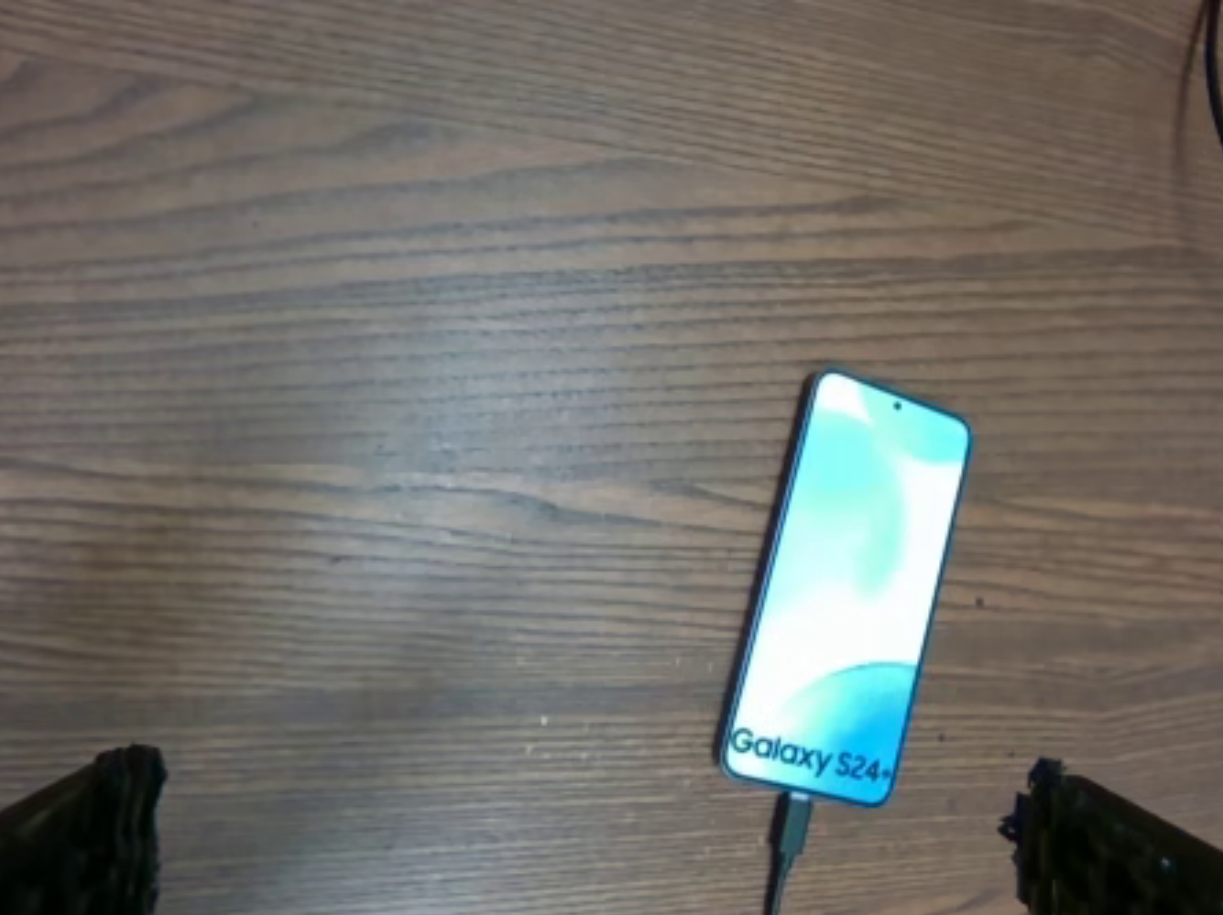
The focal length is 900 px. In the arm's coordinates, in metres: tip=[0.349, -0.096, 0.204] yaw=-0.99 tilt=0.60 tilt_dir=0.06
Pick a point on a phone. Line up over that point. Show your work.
Phone: pixel (845, 594)
Where the gripper would land: (395, 628)
Gap right in the image ≈ 0.165 m
Gap up in the image ≈ 0.011 m
Image right, in the arm's axes = (cos(yaw), sin(yaw)) = (cos(-0.99), sin(-0.99)) = (0.549, -0.836)
Image up, in the arm's axes = (-sin(yaw), cos(yaw)) = (0.836, 0.549)
Move = gap right · image right + gap up · image up = 0.165 · (0.549, -0.836) + 0.011 · (0.836, 0.549) = (0.100, -0.132) m
New position = tip + move = (0.349, -0.096) + (0.100, -0.132) = (0.449, -0.228) m
Distance to move = √(0.100² + (-0.132)²) = 0.166 m
Lined up before moving (within 0.02 m)? 0.166 ≥ 0.02, so no
